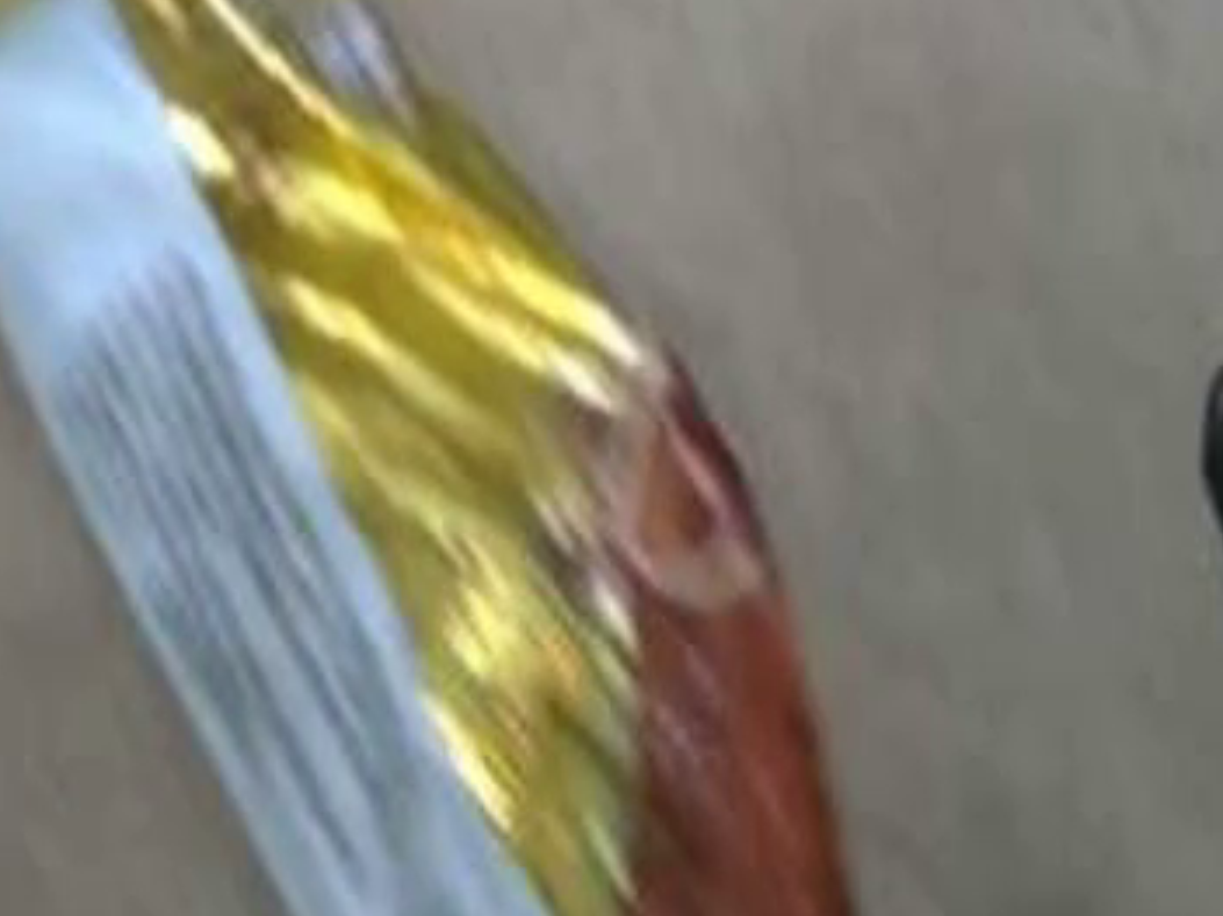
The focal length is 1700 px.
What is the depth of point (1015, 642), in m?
0.22
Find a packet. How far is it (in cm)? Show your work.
Position in the image: (433, 541)
Edge pixels: (260, 856), (777, 590)
Span in the image = sqrt((777 - 260)^2 + (856 - 590)^2) = 581 px
Physical span: about 6.1 cm
Depth = focal length * physical span / span in the image = 1700 * 6.1 / 581 = 17.8 cm
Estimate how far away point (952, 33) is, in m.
0.22
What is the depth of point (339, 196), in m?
0.19
